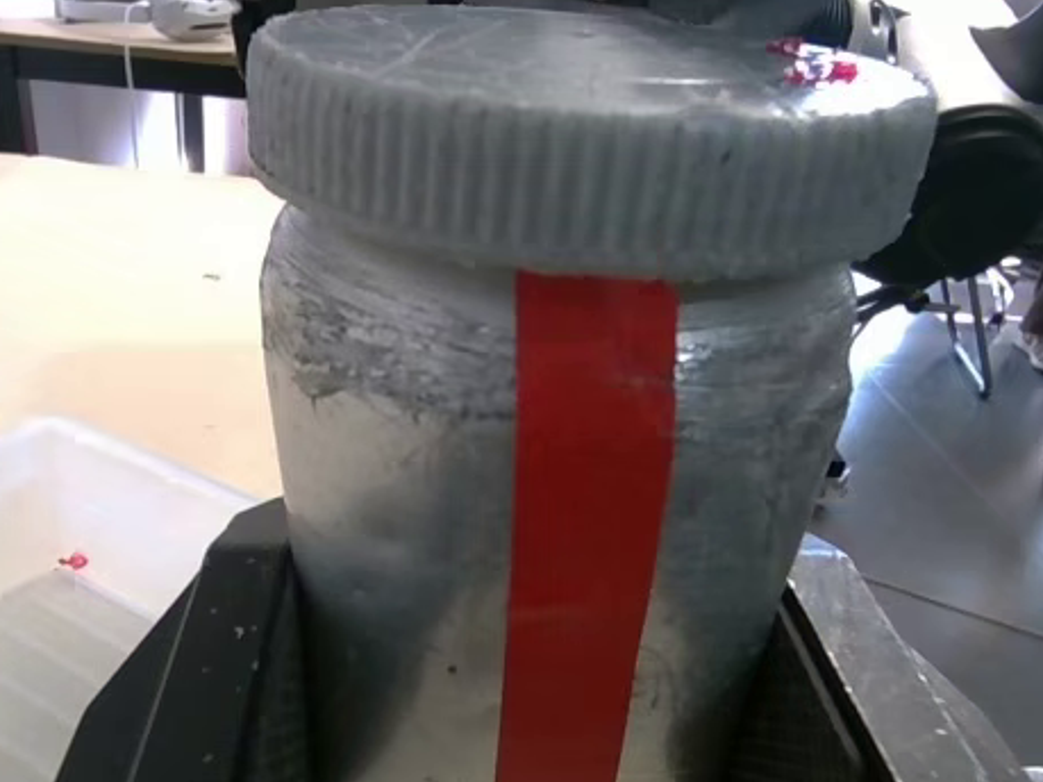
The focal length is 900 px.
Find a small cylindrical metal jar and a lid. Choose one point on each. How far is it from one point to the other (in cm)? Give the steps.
Small cylindrical metal jar: pixel (557, 289), depth ≈ 5.6 cm
Lid: pixel (455, 171), depth ≈ 5.4 cm
Gap in the image plane ≈ 0.9 cm
Depth gap = 5.6 − 5.4 = 0.2 cm
Distance = √(gap in the image plane² + depth gap²) = √(0.9² + 0.2²) = 0.9 cm
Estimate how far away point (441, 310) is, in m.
0.057
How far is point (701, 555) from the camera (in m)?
0.062
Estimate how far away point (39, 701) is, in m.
0.219
